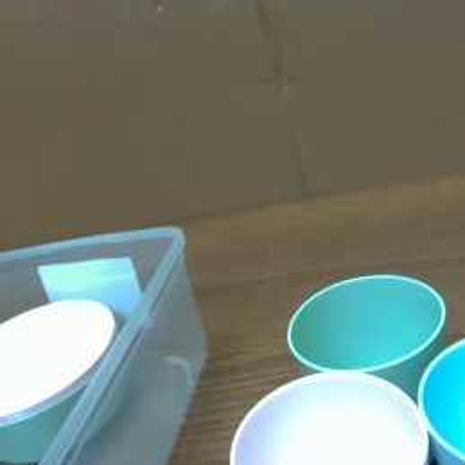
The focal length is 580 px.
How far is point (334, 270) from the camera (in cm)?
49.7
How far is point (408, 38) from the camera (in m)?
0.550
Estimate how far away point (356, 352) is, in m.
0.331
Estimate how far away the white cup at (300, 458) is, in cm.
21.6
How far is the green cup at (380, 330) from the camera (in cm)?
29.6
